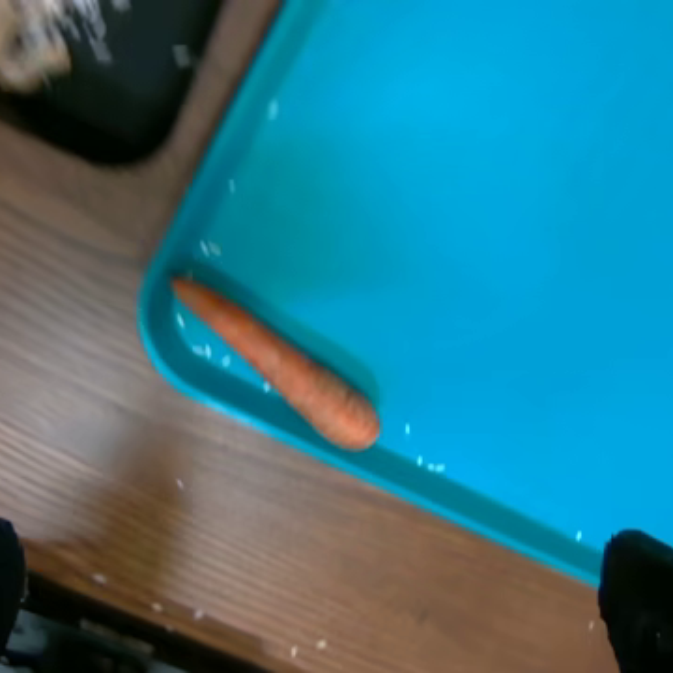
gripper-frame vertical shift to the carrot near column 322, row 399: 3 inches down
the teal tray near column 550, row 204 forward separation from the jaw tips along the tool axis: 9 inches
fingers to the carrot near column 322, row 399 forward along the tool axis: 7 inches
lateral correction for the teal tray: Right
